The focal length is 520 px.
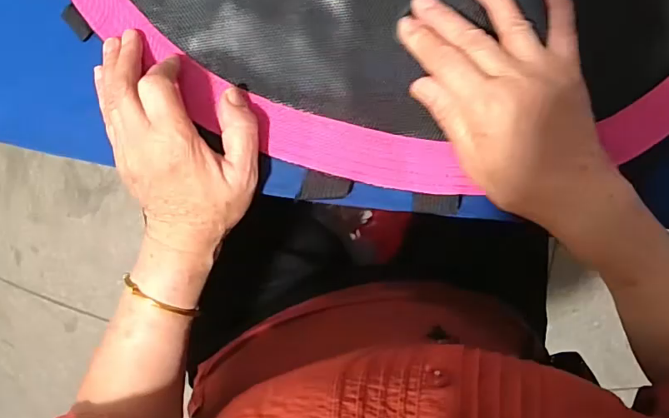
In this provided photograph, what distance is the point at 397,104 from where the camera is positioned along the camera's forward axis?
0.351 meters

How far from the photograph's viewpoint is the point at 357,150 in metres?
0.358

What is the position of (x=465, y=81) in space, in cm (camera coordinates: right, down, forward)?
(8.1, -7.8, 30.3)

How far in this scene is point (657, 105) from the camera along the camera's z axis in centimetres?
32.5

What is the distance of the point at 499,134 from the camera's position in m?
0.292

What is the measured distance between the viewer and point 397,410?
0.802ft

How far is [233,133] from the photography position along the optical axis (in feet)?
1.113

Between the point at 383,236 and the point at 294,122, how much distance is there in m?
0.299

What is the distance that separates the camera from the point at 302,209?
0.545 meters

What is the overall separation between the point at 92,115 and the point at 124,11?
8.3cm

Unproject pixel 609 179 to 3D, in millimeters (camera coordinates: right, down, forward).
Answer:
(166, -12, 281)

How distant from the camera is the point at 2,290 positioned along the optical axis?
121.7cm

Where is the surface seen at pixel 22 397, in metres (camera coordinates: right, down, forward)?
(-0.991, 0.659, 1.351)

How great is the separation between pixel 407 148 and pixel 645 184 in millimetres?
209

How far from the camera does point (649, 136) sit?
0.328 m
